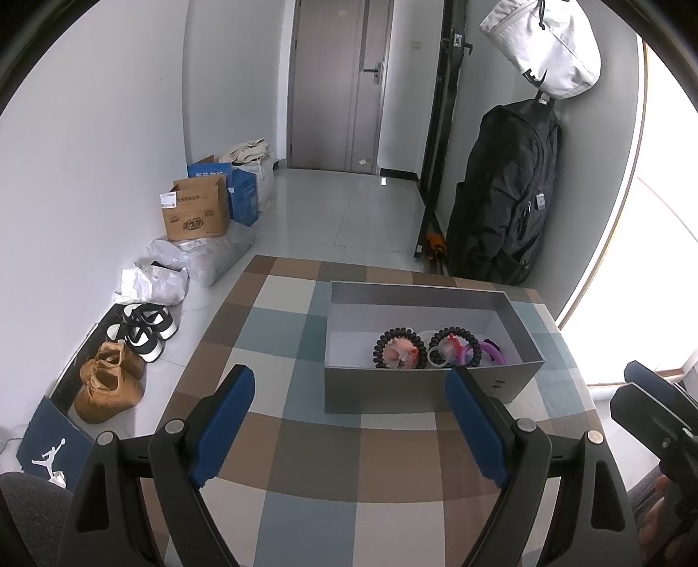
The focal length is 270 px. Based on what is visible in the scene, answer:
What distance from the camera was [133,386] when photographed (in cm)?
52.5

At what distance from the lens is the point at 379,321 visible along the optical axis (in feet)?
0.881

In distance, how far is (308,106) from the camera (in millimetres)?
2050

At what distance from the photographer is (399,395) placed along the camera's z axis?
0.607ft

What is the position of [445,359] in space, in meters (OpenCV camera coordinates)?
(0.086, 0.067, 0.224)

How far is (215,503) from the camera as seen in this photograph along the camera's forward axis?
12.5 cm

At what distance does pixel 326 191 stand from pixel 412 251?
918mm

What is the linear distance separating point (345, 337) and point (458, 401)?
0.599ft

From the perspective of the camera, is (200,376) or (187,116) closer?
(200,376)

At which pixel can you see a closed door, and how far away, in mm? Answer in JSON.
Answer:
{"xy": [336, 81], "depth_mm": 1886}

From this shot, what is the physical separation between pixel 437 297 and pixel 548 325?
0.202 m

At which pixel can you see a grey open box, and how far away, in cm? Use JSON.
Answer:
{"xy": [411, 393], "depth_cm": 18.4}

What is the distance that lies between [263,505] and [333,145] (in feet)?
8.364

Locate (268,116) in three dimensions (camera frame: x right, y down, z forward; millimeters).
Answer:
(-660, -1388, 1875)

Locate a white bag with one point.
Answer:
(544, 41)

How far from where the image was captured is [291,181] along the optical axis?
2068 millimetres

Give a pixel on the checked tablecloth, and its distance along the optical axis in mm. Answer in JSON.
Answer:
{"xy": [305, 444], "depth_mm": 177}

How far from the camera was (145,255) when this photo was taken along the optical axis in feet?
2.896

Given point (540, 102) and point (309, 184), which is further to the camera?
point (309, 184)

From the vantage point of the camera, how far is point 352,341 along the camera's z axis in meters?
0.263

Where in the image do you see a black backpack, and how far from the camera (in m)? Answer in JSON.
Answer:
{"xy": [504, 196], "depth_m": 0.442}

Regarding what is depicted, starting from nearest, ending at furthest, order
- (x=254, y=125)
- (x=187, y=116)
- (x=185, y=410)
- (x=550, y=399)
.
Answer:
(x=185, y=410) → (x=550, y=399) → (x=187, y=116) → (x=254, y=125)
